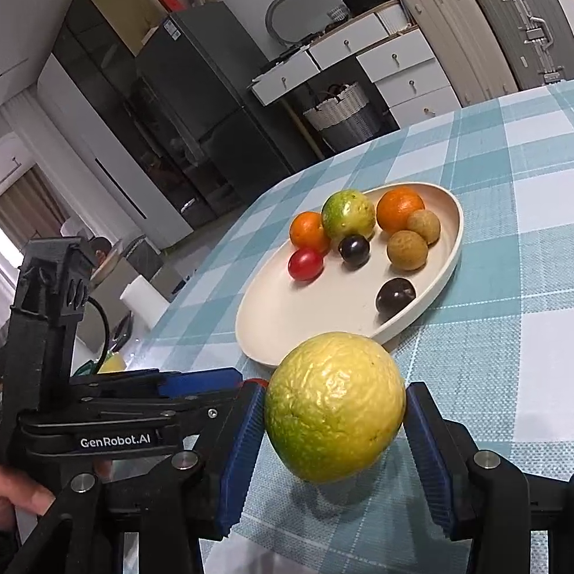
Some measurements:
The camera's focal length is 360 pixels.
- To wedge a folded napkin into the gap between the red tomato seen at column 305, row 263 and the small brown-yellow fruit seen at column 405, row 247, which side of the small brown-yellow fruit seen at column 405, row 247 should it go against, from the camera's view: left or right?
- Left.
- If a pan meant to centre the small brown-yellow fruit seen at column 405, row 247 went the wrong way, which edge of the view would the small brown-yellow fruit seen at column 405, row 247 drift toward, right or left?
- Right.
